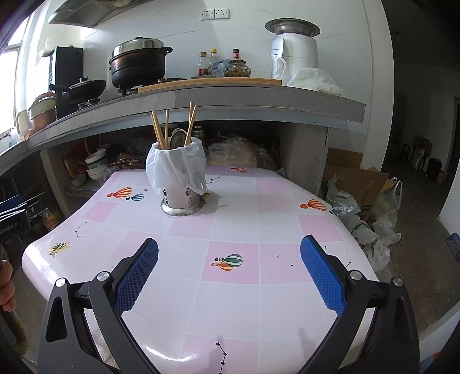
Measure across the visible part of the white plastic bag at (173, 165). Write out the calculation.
Physical size ≈ 13.5 cm
Edges: (145, 166), (205, 165)
Size in the image = √((205 − 145)² + (166 − 165)²) = 60 px
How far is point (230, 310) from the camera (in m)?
0.216
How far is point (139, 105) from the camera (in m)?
0.458
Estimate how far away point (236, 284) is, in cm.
25.9
